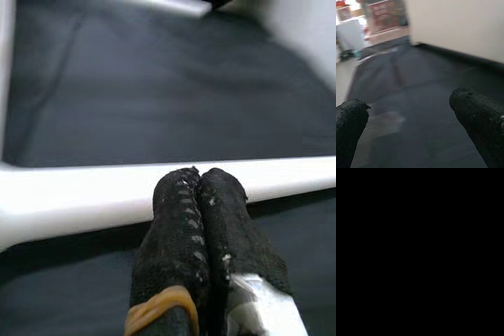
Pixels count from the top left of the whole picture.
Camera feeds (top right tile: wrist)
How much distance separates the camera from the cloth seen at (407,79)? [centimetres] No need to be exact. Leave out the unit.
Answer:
39
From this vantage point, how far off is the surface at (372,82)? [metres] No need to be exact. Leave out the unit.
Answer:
0.42
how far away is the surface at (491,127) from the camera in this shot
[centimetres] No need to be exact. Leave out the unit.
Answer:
7
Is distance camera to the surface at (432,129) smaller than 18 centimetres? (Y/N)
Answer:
N.
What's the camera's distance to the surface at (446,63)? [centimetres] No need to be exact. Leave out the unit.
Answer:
43
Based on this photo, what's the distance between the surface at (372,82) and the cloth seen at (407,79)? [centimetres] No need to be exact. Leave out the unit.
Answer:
10
